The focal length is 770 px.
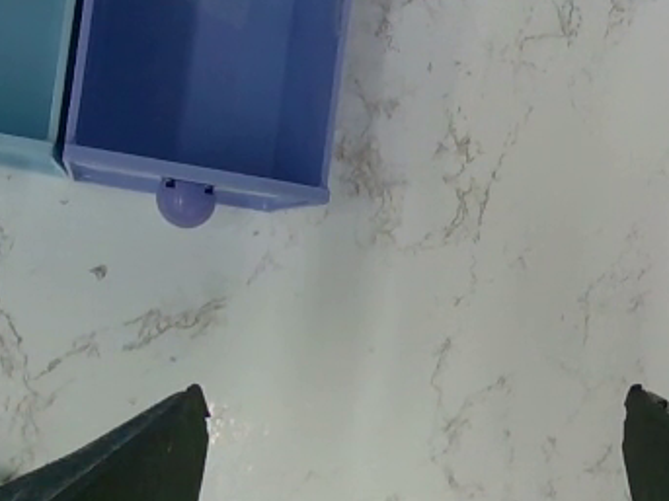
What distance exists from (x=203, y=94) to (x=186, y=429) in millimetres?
183

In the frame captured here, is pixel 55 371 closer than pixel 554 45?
Yes

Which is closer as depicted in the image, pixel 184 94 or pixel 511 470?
pixel 184 94

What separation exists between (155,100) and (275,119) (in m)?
0.044

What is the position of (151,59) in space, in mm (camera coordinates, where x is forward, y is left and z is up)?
(292, 66, 69)

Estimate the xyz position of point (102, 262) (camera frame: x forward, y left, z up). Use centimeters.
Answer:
(29.0, 8.4, -0.5)

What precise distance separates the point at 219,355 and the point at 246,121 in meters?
0.090

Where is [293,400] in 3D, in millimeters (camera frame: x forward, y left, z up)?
(307, 16, -60)

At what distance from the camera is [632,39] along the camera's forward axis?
346mm

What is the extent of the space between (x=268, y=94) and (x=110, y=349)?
11.3 centimetres

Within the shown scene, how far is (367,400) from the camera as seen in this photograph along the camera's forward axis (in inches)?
12.40

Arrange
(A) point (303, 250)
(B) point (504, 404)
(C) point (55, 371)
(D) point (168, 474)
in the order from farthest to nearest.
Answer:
(B) point (504, 404) → (A) point (303, 250) → (C) point (55, 371) → (D) point (168, 474)

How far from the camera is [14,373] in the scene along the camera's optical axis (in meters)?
0.283

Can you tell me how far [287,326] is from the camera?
0.307 m

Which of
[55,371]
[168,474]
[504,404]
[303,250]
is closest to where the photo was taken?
[168,474]

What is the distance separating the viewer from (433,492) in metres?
0.322

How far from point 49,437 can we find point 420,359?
14.6 cm

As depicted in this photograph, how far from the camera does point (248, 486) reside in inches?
11.92

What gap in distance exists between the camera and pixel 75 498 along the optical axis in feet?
0.315

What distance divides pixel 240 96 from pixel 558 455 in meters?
0.209

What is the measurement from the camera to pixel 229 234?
30.1cm

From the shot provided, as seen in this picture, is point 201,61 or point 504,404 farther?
point 504,404

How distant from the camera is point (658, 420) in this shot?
0.396 ft
